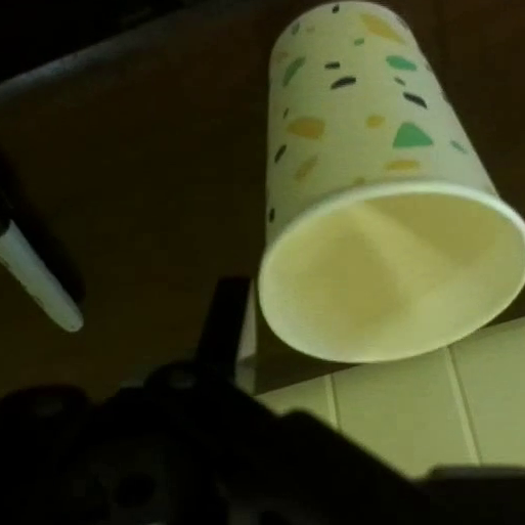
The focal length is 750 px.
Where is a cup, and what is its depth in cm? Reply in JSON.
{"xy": [365, 106], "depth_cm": 22.7}
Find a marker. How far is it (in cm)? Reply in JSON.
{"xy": [9, 235], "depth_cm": 32.8}
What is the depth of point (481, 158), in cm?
35.3
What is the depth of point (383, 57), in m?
0.249
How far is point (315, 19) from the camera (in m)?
0.272
